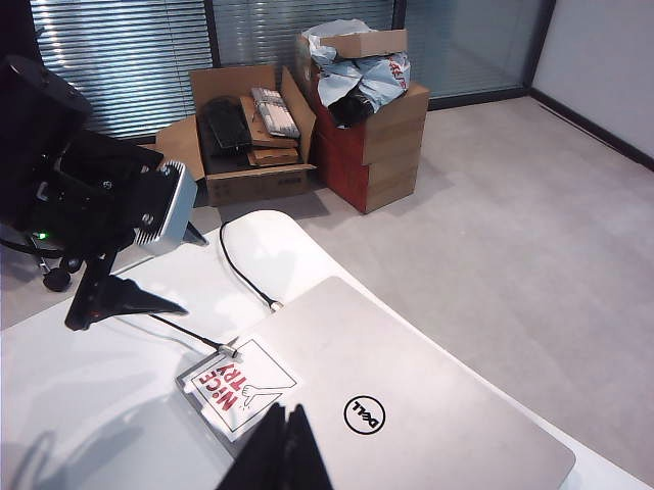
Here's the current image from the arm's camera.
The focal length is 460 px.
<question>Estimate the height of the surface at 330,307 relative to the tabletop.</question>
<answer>20 millimeters.</answer>
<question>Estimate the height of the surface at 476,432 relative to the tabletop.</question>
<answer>20 millimeters.</answer>
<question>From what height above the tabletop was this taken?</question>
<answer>435 millimeters.</answer>
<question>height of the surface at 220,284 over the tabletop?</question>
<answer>0 millimeters.</answer>
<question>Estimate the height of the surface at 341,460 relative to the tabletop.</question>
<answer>19 millimeters.</answer>
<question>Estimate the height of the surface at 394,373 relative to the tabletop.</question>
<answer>20 millimeters.</answer>
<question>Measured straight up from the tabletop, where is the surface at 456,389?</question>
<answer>20 millimeters.</answer>
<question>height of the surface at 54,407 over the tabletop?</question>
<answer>0 millimeters.</answer>
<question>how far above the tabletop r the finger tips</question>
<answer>344 millimeters.</answer>
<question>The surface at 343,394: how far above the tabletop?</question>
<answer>19 millimeters.</answer>
